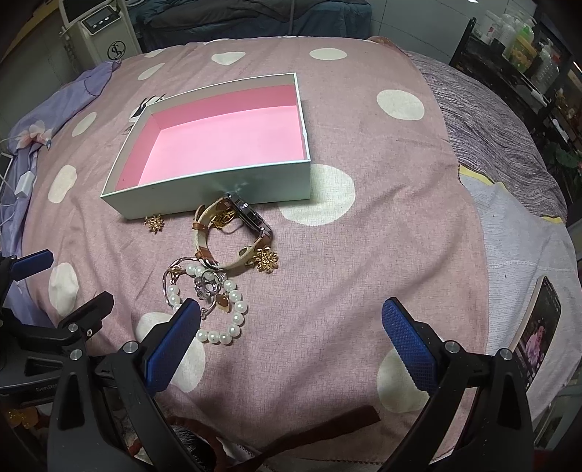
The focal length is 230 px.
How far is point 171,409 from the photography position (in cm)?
12.4

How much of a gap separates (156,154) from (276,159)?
162 mm

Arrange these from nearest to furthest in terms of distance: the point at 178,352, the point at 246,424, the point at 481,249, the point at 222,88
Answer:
1. the point at 178,352
2. the point at 246,424
3. the point at 481,249
4. the point at 222,88

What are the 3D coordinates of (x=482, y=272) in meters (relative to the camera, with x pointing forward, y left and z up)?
(0.142, -0.166, -0.032)

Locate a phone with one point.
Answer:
(537, 320)

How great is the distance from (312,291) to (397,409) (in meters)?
0.122

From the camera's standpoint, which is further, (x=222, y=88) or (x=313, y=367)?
(x=222, y=88)

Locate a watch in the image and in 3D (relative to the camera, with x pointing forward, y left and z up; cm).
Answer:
(250, 216), at (16.0, 2.9, 1.4)

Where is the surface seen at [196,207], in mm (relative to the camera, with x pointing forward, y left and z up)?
(195, 87, 26)

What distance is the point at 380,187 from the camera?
19.4 cm

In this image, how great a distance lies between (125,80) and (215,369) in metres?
0.622

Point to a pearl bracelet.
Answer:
(240, 307)

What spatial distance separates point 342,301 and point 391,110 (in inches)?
9.64

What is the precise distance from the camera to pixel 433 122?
0.222 m

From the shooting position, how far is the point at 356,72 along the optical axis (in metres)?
0.280

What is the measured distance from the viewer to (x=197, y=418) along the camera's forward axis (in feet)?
0.404

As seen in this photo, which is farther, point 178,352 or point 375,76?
point 375,76

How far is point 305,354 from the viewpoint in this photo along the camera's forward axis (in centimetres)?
14.5

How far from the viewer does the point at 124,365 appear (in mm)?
51

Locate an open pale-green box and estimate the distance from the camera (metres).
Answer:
[217, 190], 0.176 metres

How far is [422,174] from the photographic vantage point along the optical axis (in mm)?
196
